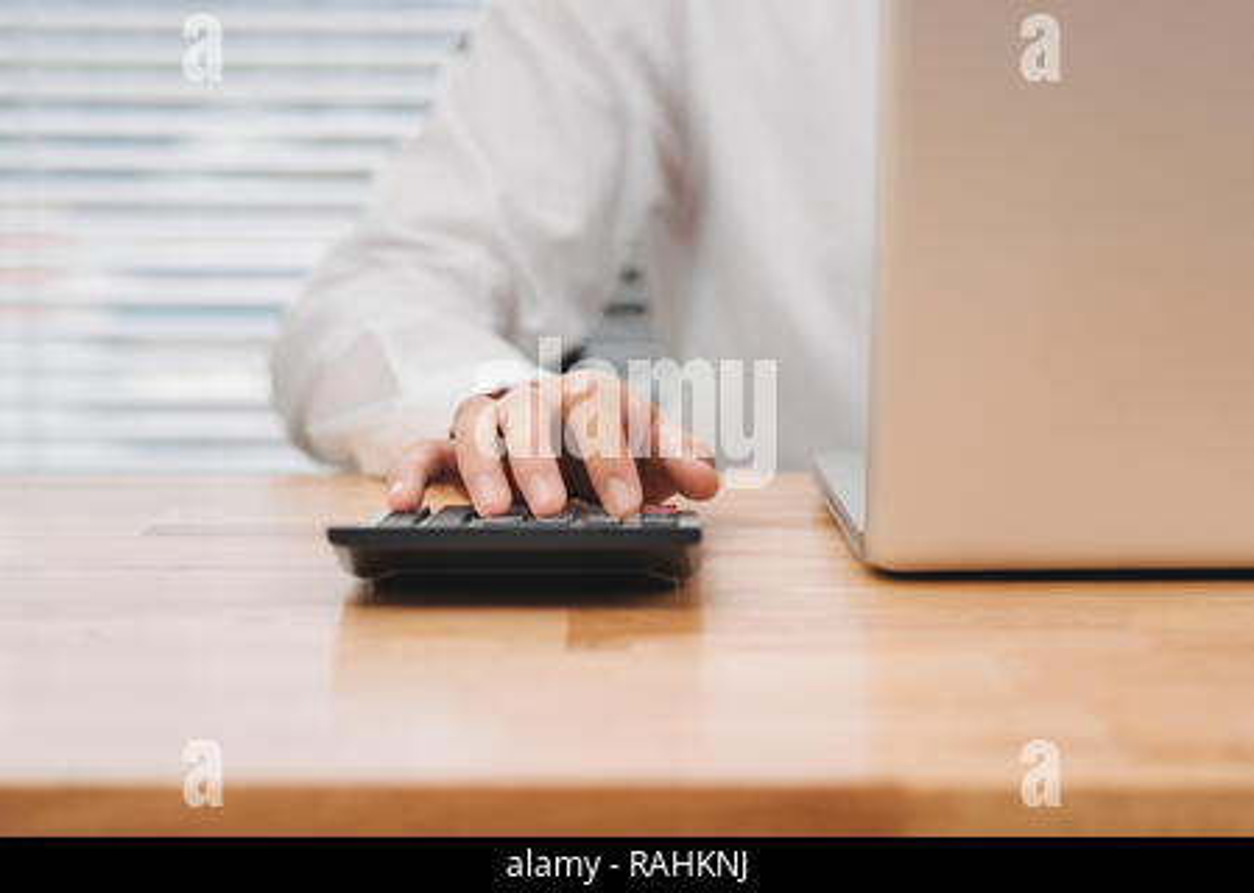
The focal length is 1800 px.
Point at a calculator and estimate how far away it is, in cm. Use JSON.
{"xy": [523, 545], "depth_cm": 58.8}
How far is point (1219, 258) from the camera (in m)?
0.604
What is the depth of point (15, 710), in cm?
50.2
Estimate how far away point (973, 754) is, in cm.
47.9
